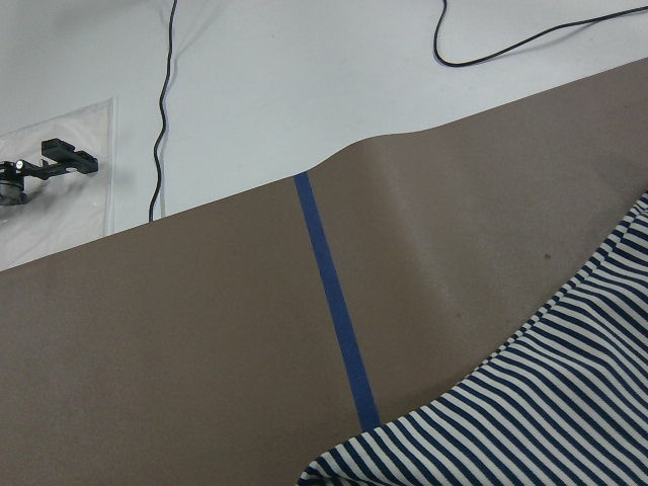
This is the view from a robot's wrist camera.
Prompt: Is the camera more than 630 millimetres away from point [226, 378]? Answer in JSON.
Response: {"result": false}

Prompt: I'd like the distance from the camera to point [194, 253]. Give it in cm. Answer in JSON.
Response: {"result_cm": 31.8}

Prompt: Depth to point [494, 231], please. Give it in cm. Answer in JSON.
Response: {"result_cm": 27.9}

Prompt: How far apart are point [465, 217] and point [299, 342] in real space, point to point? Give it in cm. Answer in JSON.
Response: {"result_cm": 12.5}

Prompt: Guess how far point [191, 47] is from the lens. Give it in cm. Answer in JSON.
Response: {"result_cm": 62.1}

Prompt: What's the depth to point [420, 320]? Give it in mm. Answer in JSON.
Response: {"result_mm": 261}

